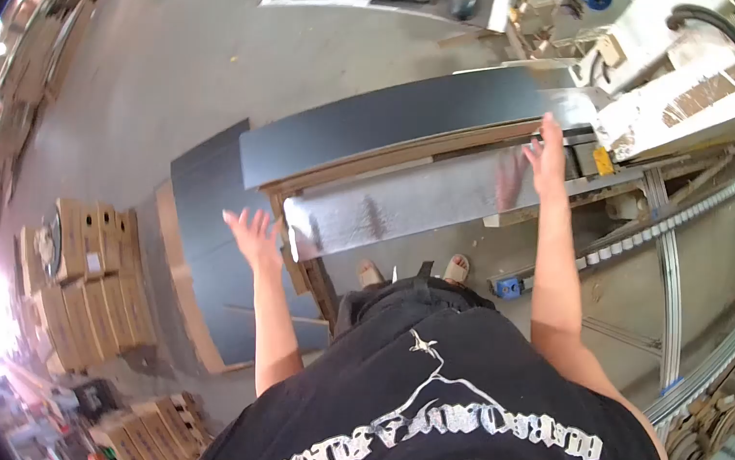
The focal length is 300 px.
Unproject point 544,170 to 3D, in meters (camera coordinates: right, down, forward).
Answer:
(0.287, -0.098, 0.417)

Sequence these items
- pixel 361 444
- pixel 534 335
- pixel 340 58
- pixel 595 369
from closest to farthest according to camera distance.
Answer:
1. pixel 361 444
2. pixel 595 369
3. pixel 534 335
4. pixel 340 58

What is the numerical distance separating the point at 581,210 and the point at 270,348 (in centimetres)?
172.7

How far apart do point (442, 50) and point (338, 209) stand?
4.641 feet

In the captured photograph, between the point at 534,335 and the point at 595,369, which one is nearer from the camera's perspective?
the point at 595,369

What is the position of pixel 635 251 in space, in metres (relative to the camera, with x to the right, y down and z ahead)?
(1.500, 0.134, 1.166)

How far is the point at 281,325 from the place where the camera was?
1.506 ft

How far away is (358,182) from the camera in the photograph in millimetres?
607

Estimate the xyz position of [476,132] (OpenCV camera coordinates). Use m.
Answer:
(0.193, -0.176, 0.491)

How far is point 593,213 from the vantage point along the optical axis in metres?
1.380

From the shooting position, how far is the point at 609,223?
1.382 metres

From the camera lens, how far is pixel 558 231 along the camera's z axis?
1.310 ft

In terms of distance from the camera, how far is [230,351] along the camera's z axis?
1.293 m

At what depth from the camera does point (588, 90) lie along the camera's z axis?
0.502 meters

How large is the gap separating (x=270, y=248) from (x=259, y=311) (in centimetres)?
12.0

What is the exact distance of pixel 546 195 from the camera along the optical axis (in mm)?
420

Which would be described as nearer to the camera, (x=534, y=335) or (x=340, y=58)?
(x=534, y=335)

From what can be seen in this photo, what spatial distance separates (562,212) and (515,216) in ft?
1.620

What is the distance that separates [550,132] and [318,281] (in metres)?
1.217

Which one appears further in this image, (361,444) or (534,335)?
(534,335)

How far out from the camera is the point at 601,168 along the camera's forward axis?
0.485m

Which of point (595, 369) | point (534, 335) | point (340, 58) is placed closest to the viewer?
point (595, 369)

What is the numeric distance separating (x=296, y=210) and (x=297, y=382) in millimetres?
433
